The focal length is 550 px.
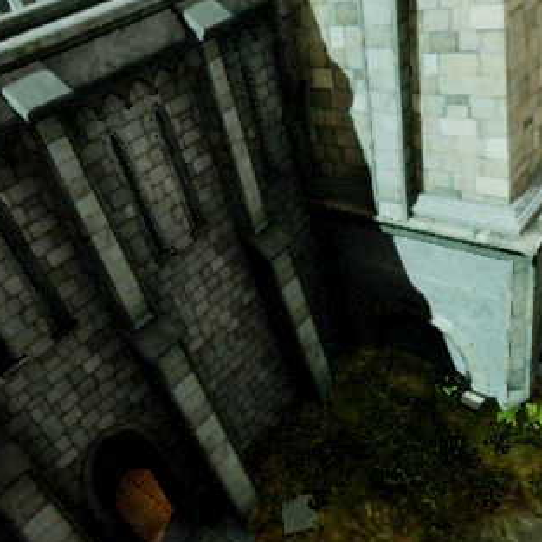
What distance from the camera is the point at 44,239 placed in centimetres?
871

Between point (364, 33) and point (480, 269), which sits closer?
point (364, 33)

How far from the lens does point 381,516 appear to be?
1159cm

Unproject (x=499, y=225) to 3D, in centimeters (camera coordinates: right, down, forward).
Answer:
(422, -82, 1010)

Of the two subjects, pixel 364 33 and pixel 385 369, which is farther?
pixel 385 369

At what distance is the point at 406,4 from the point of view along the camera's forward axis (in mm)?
9459

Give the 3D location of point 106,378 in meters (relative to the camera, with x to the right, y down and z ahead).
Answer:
(-2.98, 1.96, 10.14)

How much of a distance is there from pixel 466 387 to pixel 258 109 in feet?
27.2

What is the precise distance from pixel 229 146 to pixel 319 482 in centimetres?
768

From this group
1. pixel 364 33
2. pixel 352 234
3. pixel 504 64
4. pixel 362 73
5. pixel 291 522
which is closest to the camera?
pixel 504 64

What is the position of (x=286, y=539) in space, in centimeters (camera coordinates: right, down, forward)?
(35, 577, 1186)

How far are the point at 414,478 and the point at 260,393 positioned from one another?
3.95 m

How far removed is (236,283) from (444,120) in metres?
5.32

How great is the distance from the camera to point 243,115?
11132mm

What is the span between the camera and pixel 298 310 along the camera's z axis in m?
12.6

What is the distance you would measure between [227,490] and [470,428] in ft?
18.6

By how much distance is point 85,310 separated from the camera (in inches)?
377

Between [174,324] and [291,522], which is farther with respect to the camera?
[291,522]

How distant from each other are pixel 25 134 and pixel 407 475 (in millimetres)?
10020

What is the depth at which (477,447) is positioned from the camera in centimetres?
1224

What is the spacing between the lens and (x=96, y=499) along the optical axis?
1045 centimetres

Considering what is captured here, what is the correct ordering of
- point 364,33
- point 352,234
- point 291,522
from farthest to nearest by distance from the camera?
point 352,234, point 291,522, point 364,33

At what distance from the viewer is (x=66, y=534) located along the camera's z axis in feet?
30.4
